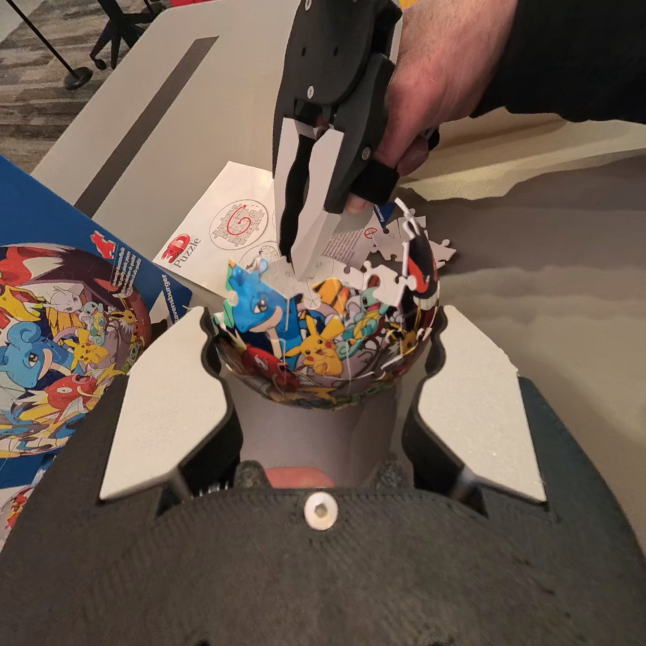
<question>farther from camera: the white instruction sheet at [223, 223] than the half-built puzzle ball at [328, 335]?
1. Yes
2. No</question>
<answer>1</answer>
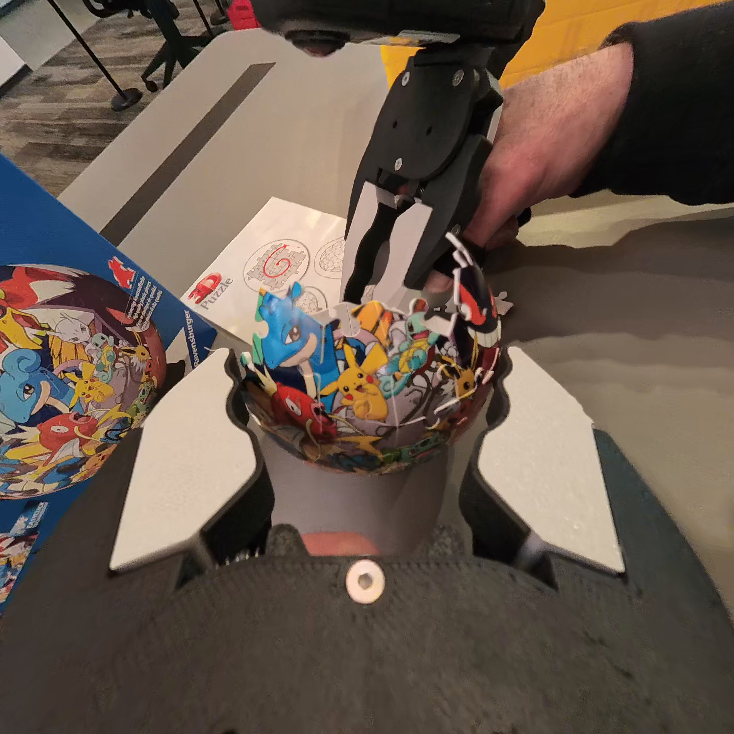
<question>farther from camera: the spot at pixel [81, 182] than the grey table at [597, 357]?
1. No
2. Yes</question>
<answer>2</answer>
